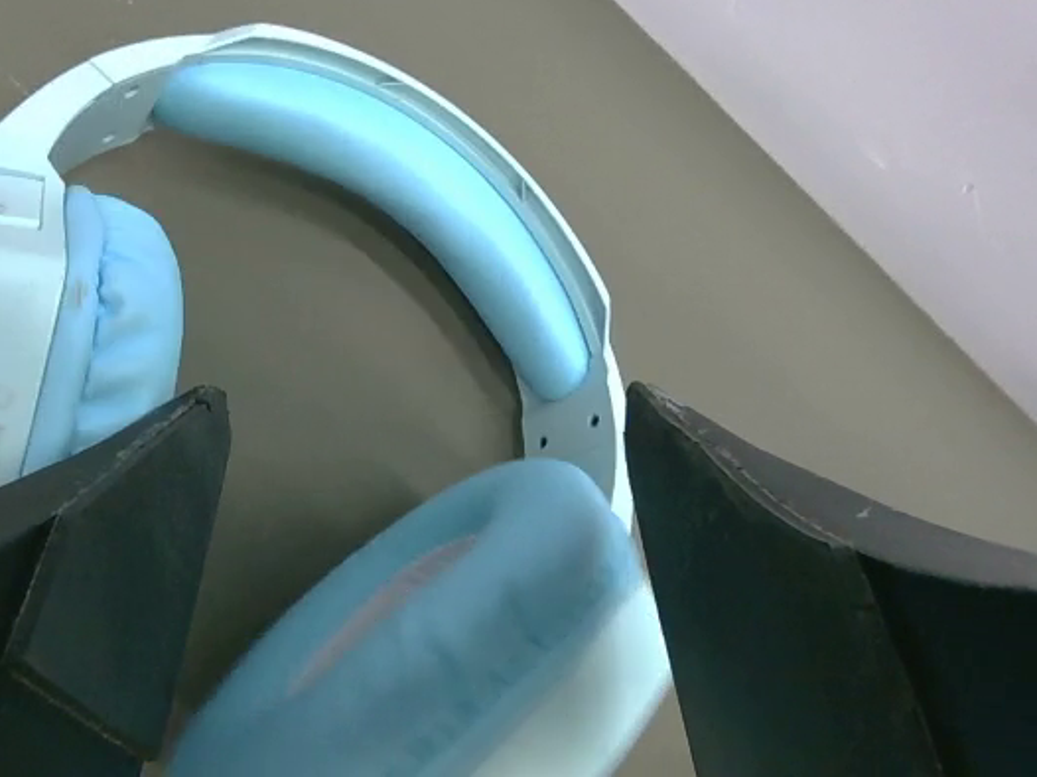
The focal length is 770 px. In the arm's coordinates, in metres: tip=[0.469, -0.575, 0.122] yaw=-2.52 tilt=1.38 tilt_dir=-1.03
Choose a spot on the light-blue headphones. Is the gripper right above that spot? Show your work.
Light-blue headphones: pixel (487, 643)
Going straight down, the gripper lands at: (300, 502)
Gap right in the picture: about 0.011 m
Gap up in the picture: about -0.043 m
Picture right, in the arm's axes = (cos(yaw), sin(yaw)) = (cos(-2.52), sin(-2.52)) = (-0.813, -0.582)
Picture up, in the arm's axes = (-sin(yaw), cos(yaw)) = (0.582, -0.813)
Move = gap right * picture right + gap up * picture up = 0.011 * (-0.813, -0.582) + (-0.043) * (0.582, -0.813) = (-0.034, 0.029) m
Target = tip + move = (0.469, -0.575) + (-0.034, 0.029) = (0.435, -0.546) m
Distance to move = sqrt((-0.034)^2 + 0.029^2) = 0.045 m
Lined up (within 0.02 m)? 0.045 >= 0.02, so no
